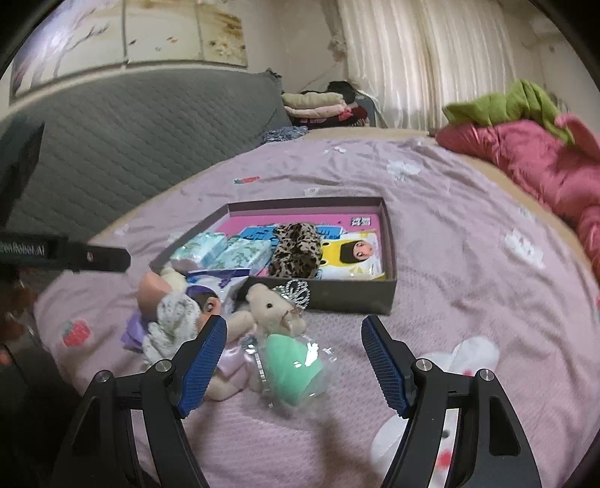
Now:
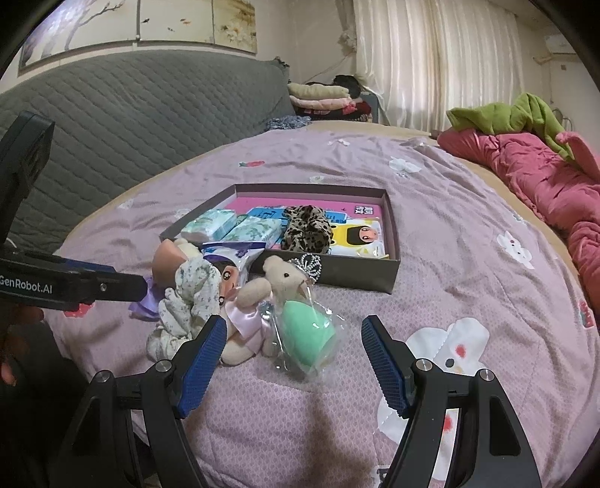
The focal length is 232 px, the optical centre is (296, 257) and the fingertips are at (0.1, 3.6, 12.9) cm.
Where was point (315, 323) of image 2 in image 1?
[298, 359]
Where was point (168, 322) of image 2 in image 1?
[153, 357]
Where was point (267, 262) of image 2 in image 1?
[250, 292]
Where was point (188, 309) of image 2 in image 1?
[170, 345]
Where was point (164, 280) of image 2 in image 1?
[148, 314]
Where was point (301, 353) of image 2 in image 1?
[285, 391]
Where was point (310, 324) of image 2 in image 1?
[292, 361]
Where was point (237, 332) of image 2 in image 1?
[219, 370]
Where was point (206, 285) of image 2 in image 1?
[183, 322]
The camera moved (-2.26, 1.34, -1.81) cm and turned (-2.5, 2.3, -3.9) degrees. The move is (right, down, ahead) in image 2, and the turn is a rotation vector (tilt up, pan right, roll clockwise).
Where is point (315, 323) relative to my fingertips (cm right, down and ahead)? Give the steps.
Same point in image 1: (298, 359)
Lens distortion: small
With the camera's turn undone = (298, 359) rotated by (2.5, -2.3, 3.9) degrees = (282, 347)
Parallax in x = 282 - 315 = -33 px
Pixels from centre = 282 - 296 = -14 px
Depth = (focal length * move right - pixels from centre * move ahead) / parallax = (232 * (-2.26) - (-14) * (-1.81)) / (-33) = (-524.32 - 25.34) / (-33) = -549.66 / (-33) = 16.7 cm
Right of the camera ≈ 1.4 cm
Down from the camera ≈ 4.9 cm
Offset = (right, down, depth) - fingertips = (1.4, 4.9, 16.7) - (0.1, 3.6, 12.9) = (1.3, 1.3, 3.8) cm
Between the fingers? no
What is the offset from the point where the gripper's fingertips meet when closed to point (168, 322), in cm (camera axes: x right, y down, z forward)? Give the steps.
Same point in image 1: (153, 357)
Lens distortion: too large to triangulate
Estimated depth ≈ 16.8 cm
Right of the camera ≈ -10.7 cm
Down from the camera ≈ 5.4 cm
Offset = (right, down, depth) - fingertips = (-10.7, 5.4, 16.8) - (0.1, 3.6, 12.9) = (-10.8, 1.8, 3.9) cm
Between the fingers? no
